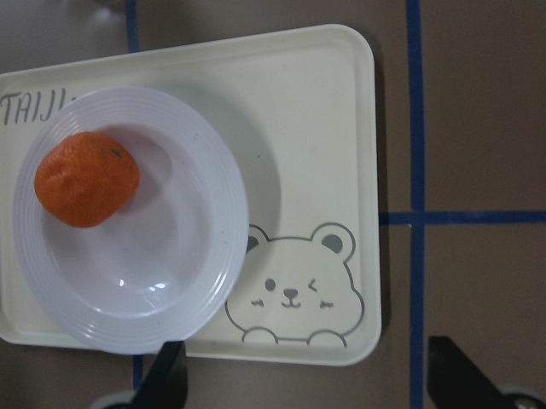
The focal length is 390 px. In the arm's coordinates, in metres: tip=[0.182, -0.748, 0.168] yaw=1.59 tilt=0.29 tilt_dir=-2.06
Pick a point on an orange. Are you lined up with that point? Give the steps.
Orange: at (88, 176)
Going straight down, the gripper lands at: (341, 286)
Error right in the image ≈ -0.185 m
Error up in the image ≈ 0.090 m
Image right, in the arm's axes = (cos(yaw), sin(yaw)) = (cos(1.59), sin(1.59)) = (-0.019, 1.000)
Image up, in the arm's axes = (-sin(yaw), cos(yaw)) = (-1.000, -0.019)
Move = error right × image right + error up × image up = -0.185 × (-0.019, 1.000) + 0.090 × (-1.000, -0.019) = (-0.086, -0.187) m
Target = tip + move = (0.182, -0.748) + (-0.086, -0.187) = (0.096, -0.935) m
Distance to move = √((-0.086)² + (-0.187)²) = 0.206 m
Lined up (within 0.02 m)? 0.206 ≥ 0.02, so no
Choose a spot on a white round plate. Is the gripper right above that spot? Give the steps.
White round plate: at (133, 283)
Going straight down, the gripper lands at: (341, 286)
Error right in the image ≈ -0.189 m
Error up in the image ≈ -0.001 m
Image right, in the arm's axes = (cos(yaw), sin(yaw)) = (cos(1.59), sin(1.59)) = (-0.019, 1.000)
Image up, in the arm's axes = (-sin(yaw), cos(yaw)) = (-1.000, -0.019)
Move = error right × image right + error up × image up = -0.189 × (-0.019, 1.000) + (-0.001) × (-1.000, -0.019) = (0.005, -0.189) m
Target = tip + move = (0.182, -0.748) + (0.005, -0.189) = (0.187, -0.937) m
Distance to move = √(0.005² + (-0.189)²) = 0.189 m
Lined up (within 0.02 m)? 0.189 ≥ 0.02, so no
